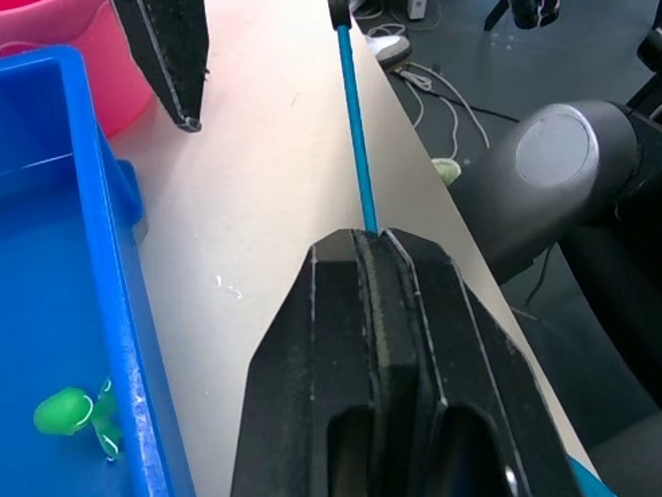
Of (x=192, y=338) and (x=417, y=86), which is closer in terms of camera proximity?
(x=192, y=338)

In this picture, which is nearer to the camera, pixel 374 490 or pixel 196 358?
pixel 374 490

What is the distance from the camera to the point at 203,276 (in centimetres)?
26.6

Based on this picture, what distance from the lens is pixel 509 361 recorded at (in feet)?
0.200

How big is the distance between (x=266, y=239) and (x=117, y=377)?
131 mm

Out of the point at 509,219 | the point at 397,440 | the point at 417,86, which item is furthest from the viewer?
the point at 417,86

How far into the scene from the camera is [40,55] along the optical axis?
0.754ft

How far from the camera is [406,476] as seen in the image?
62mm

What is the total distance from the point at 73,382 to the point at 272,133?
0.177 meters

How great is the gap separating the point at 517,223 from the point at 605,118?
0.099m

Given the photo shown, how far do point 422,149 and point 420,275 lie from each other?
0.244 metres

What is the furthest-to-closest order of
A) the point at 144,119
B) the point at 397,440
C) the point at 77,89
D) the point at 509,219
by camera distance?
1. the point at 509,219
2. the point at 144,119
3. the point at 77,89
4. the point at 397,440

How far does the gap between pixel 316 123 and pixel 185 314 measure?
0.467 feet

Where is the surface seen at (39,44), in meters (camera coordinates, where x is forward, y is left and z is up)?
(0.240, 0.130, 0.091)

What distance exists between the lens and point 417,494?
0.063m

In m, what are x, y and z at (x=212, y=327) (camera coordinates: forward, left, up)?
(0.249, 0.056, -0.037)

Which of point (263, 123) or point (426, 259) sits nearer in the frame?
point (426, 259)

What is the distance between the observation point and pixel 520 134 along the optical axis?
1.393ft

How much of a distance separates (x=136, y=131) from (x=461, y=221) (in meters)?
0.196

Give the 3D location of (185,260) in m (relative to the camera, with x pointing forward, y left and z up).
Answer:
(0.271, 0.074, -0.006)

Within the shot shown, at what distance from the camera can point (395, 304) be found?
6.6 cm

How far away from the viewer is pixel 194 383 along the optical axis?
0.229 metres

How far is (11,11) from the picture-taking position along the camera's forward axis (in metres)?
0.227
